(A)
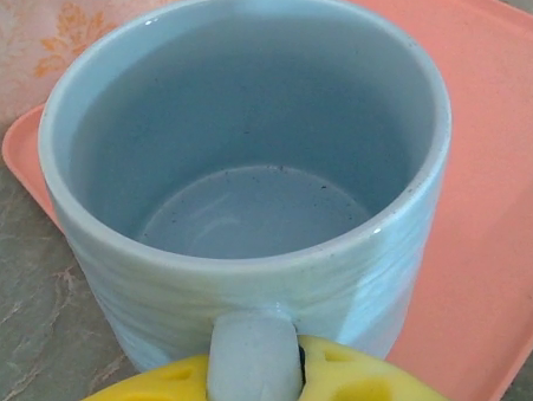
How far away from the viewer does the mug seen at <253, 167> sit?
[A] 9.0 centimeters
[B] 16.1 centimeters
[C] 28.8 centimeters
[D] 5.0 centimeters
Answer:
B
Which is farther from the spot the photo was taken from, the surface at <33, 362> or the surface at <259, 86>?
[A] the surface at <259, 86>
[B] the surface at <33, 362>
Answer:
B
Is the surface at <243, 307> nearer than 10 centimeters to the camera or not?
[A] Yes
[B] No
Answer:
A
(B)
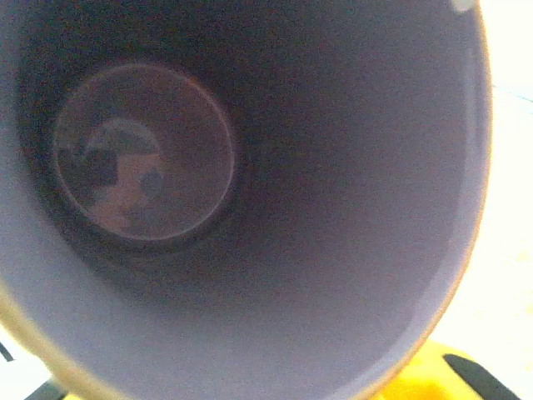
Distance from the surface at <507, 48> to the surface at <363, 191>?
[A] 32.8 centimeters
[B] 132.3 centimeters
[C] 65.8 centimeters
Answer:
C
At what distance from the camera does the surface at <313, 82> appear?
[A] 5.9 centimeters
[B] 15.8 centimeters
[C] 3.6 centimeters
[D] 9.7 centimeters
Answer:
D
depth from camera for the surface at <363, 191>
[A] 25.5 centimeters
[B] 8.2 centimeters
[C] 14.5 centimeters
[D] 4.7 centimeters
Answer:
B
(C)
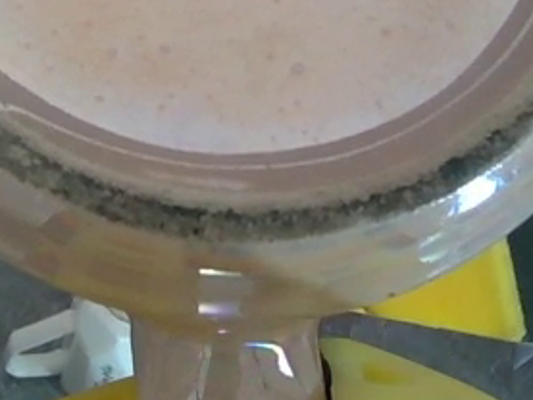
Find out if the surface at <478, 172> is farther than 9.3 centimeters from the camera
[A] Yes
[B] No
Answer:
B
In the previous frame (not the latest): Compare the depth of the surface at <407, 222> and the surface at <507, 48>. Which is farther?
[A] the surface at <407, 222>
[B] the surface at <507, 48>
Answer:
B
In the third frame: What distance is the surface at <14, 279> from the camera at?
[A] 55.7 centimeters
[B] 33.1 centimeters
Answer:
A
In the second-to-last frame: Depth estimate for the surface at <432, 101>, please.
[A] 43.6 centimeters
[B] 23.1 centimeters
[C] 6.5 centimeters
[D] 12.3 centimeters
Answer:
C
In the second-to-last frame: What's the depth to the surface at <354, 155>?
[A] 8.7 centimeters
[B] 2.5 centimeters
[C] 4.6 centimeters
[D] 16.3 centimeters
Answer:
A
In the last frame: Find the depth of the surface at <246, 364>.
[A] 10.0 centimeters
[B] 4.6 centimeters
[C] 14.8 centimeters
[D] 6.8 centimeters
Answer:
D
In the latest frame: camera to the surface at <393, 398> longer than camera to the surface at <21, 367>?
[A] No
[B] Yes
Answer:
A
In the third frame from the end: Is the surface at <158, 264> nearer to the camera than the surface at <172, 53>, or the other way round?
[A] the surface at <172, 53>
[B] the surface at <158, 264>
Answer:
B
